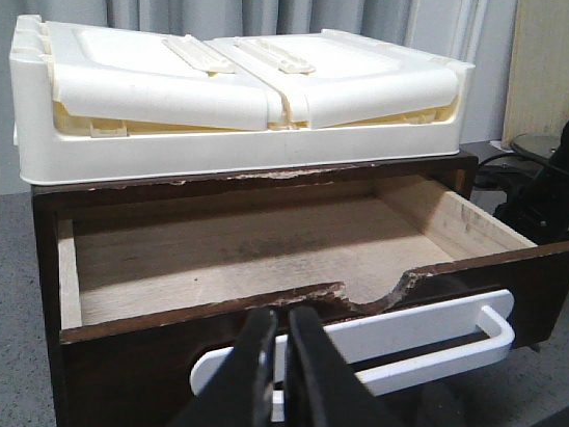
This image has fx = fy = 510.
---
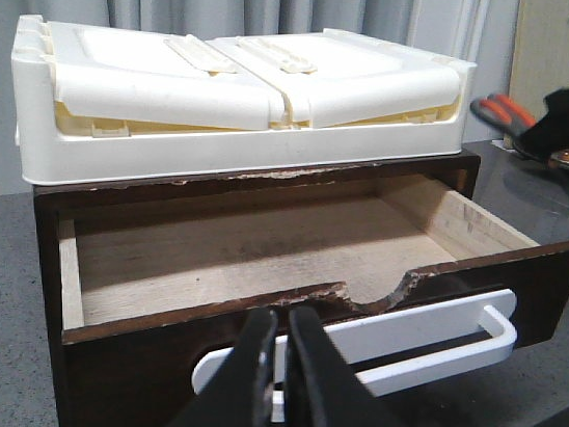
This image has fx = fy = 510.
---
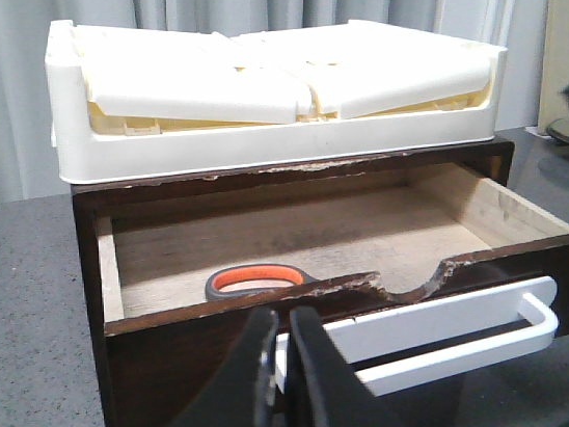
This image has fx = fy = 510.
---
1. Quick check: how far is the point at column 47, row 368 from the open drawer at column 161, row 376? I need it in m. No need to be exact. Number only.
0.28
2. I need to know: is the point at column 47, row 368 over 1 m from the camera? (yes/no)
no
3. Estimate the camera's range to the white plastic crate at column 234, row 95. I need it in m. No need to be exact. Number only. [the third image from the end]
0.33
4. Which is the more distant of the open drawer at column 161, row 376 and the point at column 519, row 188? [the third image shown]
point at column 519, row 188
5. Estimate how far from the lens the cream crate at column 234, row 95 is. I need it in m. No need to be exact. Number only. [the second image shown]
0.33
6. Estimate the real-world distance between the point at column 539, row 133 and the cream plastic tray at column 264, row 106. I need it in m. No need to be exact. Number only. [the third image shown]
0.96
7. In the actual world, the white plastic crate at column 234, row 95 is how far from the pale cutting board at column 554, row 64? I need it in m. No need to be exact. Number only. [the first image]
1.07
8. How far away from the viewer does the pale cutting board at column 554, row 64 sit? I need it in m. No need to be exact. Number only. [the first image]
1.14
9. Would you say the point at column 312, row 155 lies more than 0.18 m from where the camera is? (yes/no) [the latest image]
yes
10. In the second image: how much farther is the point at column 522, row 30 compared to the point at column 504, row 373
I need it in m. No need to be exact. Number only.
0.58
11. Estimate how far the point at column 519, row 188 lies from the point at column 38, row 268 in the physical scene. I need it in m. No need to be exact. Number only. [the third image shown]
0.71
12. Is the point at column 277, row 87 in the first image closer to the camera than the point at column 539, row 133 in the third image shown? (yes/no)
yes
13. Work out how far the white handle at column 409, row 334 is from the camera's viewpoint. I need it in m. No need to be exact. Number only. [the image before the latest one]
0.29
